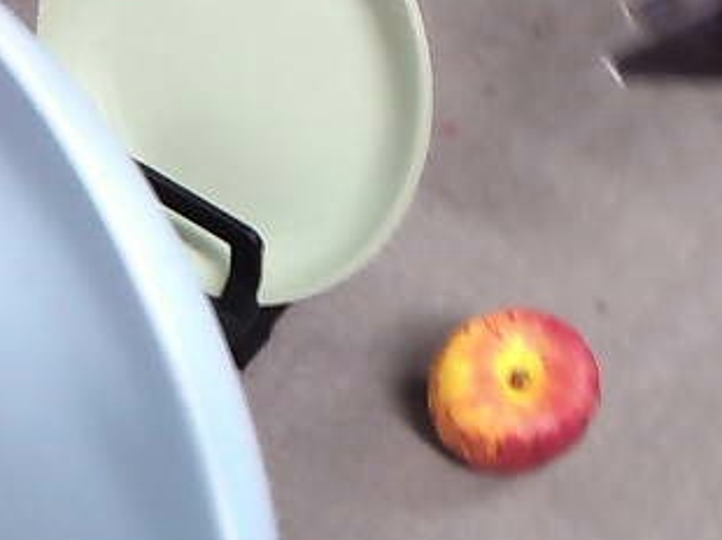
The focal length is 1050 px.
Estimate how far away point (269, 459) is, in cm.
49.1
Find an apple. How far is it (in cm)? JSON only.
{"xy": [513, 387], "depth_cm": 44.8}
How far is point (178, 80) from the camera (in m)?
0.484
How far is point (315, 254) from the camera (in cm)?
47.5
